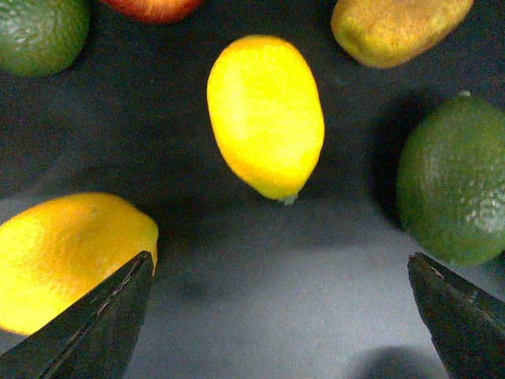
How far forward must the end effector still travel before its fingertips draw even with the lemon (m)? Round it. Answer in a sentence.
The along-axis distance from the fingertips to the lemon works out to 0.05 m.
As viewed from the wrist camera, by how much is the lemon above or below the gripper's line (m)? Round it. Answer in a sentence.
The gripper's vertical error to the lemon, expressed in its own frame, is 0.03 m up.
